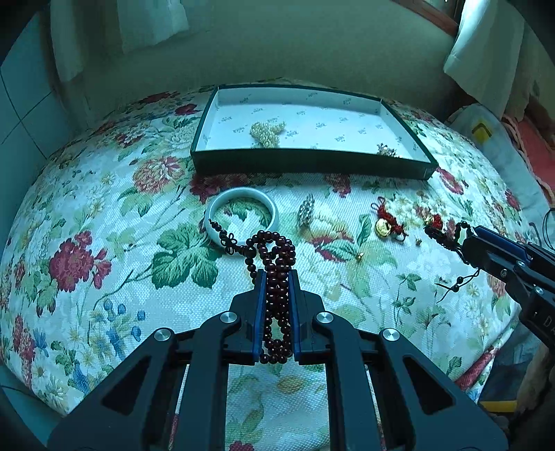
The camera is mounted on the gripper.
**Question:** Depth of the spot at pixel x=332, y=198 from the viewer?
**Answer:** 22.7 cm.

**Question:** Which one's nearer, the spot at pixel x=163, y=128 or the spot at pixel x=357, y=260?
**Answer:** The spot at pixel x=357, y=260.

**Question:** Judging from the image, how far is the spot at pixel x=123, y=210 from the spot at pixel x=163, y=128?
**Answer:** 17.1 cm.

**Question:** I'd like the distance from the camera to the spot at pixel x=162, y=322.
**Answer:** 14.1 cm.

